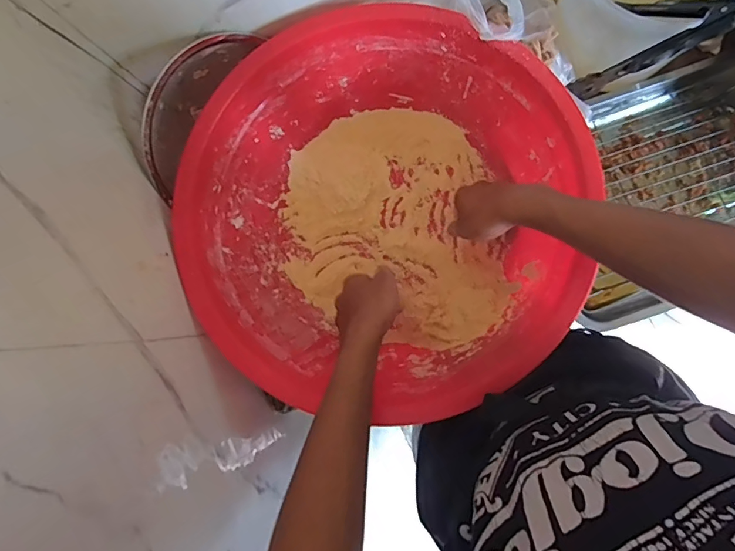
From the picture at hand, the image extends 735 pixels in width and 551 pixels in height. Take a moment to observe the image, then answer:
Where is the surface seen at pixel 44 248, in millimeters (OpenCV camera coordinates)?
(-222, -21, 332)

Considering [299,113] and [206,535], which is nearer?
[206,535]

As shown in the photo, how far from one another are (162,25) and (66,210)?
230mm

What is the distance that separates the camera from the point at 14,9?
1.265ft

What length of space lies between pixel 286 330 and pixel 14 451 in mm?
299

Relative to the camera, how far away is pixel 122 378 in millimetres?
362

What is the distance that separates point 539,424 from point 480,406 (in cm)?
6.0

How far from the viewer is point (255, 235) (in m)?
0.591

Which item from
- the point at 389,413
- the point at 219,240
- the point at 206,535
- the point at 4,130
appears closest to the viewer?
the point at 4,130

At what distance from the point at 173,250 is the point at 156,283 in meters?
0.051

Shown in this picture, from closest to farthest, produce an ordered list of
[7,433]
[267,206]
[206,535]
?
[7,433] → [206,535] → [267,206]

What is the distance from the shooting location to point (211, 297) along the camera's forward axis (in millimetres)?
484

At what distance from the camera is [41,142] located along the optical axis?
365 millimetres

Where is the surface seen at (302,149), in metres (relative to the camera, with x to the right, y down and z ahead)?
(-0.088, -0.177, 0.617)

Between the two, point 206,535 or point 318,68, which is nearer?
point 206,535

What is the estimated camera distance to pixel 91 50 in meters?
0.461

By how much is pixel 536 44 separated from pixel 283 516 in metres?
0.560

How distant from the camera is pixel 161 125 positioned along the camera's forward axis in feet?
1.731

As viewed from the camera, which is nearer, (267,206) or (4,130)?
(4,130)

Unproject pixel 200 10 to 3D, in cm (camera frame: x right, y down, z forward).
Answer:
(-17.1, -27.5, 45.5)

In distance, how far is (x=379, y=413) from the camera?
1.487 feet

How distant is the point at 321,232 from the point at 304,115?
15.9 centimetres

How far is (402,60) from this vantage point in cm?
53.6
